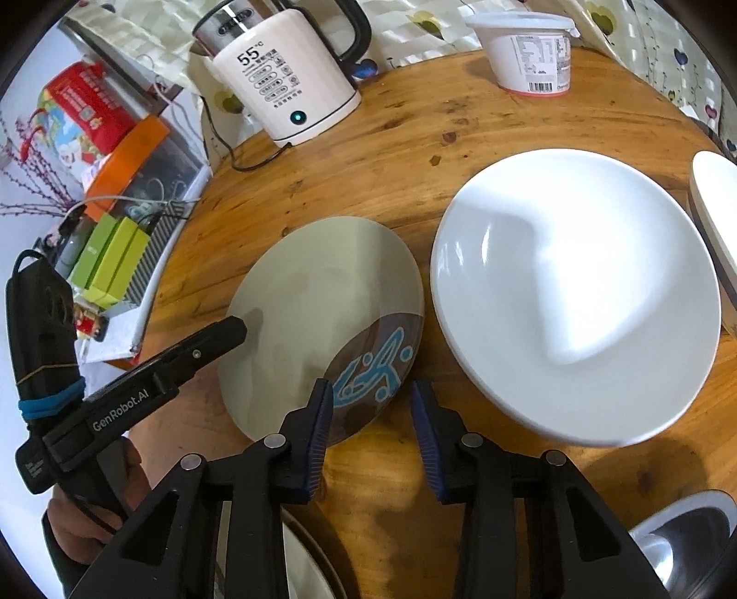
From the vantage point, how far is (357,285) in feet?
0.545

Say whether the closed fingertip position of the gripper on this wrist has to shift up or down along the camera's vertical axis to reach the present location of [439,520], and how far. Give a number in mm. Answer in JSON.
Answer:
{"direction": "down", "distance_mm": 61}

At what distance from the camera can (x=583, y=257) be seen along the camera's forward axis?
3.77 inches

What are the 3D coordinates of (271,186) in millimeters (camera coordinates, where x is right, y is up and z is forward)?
(-113, 149, 296)

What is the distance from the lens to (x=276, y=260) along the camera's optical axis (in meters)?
0.200

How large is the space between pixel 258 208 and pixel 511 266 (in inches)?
10.86

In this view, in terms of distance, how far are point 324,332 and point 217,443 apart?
4.97 inches

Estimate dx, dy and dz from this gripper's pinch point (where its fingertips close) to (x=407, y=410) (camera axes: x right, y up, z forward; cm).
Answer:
(1.9, -1.2, 0.5)

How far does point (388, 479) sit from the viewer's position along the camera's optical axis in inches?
4.82

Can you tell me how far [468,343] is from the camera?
0.077 metres

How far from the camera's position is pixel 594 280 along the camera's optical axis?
0.316ft

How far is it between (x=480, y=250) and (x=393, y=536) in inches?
5.37

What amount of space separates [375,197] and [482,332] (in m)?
0.160

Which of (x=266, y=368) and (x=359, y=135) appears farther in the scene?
(x=359, y=135)

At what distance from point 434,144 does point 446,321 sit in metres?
0.198

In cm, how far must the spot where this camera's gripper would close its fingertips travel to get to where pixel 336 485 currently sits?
5.9

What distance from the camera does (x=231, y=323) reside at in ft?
0.534

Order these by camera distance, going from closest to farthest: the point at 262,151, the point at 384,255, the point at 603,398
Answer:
the point at 603,398, the point at 384,255, the point at 262,151

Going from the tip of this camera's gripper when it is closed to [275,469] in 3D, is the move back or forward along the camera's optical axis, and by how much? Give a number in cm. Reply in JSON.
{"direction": "back", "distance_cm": 6.5}

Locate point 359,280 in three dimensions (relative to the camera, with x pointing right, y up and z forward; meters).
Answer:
(-0.005, 0.019, 0.166)

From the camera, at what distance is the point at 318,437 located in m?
0.081

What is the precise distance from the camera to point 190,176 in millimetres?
534

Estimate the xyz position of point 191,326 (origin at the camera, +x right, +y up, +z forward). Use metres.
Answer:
(-0.183, -0.014, 0.254)

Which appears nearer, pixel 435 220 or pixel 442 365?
pixel 442 365

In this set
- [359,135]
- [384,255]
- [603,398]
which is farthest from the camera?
[359,135]

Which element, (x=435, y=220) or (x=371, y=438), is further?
(x=435, y=220)

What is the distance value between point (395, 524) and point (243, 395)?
12.0cm
